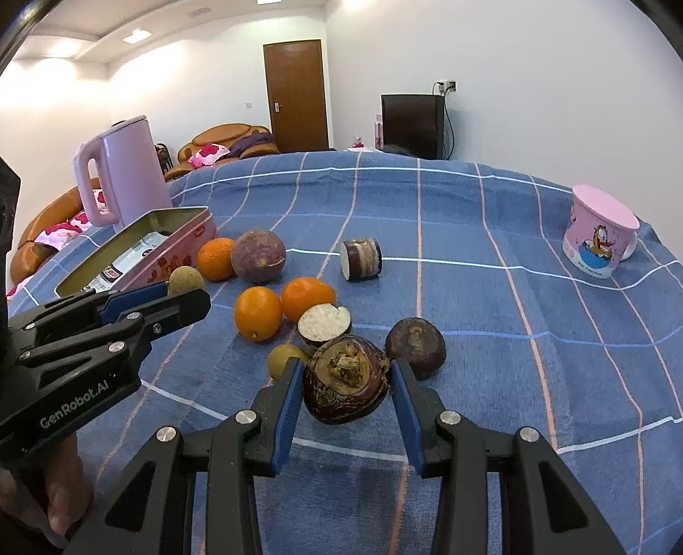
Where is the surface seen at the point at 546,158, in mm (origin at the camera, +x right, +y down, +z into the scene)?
(843, -510, 818)

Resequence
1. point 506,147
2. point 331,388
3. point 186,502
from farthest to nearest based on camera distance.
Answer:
point 506,147, point 331,388, point 186,502

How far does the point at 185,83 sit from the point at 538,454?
15.300 ft

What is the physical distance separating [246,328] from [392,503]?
13.9cm

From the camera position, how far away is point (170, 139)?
316.7cm

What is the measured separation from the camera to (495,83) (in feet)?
3.02

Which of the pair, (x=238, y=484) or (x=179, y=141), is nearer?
(x=238, y=484)

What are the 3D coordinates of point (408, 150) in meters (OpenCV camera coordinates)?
(0.449, -0.868, 1.677)

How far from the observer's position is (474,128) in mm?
1193

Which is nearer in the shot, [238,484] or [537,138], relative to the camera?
[238,484]

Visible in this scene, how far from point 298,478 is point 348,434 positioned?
0.119 ft

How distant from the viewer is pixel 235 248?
0.22 meters

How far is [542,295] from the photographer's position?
0.20 m

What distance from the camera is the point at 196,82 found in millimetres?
2837

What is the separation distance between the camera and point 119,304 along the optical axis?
11.7 centimetres

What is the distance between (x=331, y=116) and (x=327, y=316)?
14.567 ft

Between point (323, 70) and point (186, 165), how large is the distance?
2.49 meters

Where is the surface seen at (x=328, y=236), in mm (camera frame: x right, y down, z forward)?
(-15, -46, 304)

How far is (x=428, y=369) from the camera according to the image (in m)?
0.14

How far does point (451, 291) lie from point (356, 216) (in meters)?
0.17

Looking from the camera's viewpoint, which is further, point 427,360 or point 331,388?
point 427,360

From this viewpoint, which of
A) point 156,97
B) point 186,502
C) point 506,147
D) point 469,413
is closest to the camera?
point 186,502

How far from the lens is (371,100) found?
7.687 feet
